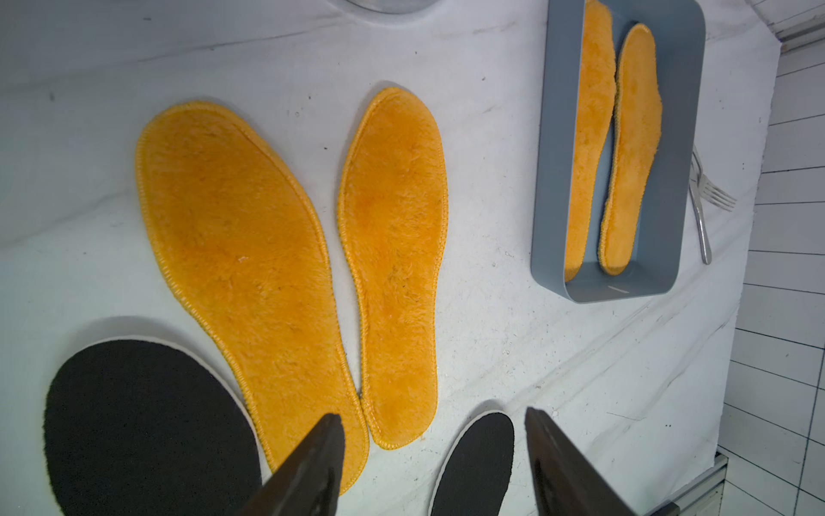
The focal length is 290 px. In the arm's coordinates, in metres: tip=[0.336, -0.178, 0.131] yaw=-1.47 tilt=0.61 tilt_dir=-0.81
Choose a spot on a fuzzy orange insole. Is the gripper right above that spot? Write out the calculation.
Fuzzy orange insole: pixel (233, 226)
Where the gripper would land: (341, 322)
Gap right in the picture: about -0.056 m
Gap up in the picture: about 0.060 m
Picture right, in the arm's axes = (cos(yaw), sin(yaw)) = (cos(-1.47), sin(-1.47)) = (0.101, -0.995)
Picture up, in the arm's axes = (-sin(yaw), cos(yaw)) = (0.995, 0.101)
Move = gap right * picture right + gap up * picture up = -0.056 * (0.101, -0.995) + 0.060 * (0.995, 0.101) = (0.054, 0.062) m
Goal = tip + move = (0.336, -0.178) + (0.054, 0.062) = (0.390, -0.116) m
Distance to move = sqrt(0.054^2 + 0.062^2) = 0.082 m
Lined up (within 0.02 m)? 0.082 >= 0.02, so no
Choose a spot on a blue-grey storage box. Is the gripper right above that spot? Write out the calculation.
Blue-grey storage box: pixel (674, 18)
Where the gripper would land: (341, 322)
Gap right in the picture: about 0.327 m
Gap up in the picture: about 0.250 m
Picture right, in the arm's axes = (cos(yaw), sin(yaw)) = (cos(-1.47), sin(-1.47)) = (0.101, -0.995)
Picture up, in the arm's axes = (-sin(yaw), cos(yaw)) = (0.995, 0.101)
Move = gap right * picture right + gap up * picture up = 0.327 * (0.101, -0.995) + 0.250 * (0.995, 0.101) = (0.282, -0.300) m
Goal = tip + move = (0.336, -0.178) + (0.282, -0.300) = (0.618, -0.478) m
Distance to move = sqrt(0.282^2 + (-0.300)^2) = 0.412 m
Lined up (within 0.02 m)? 0.412 >= 0.02, so no
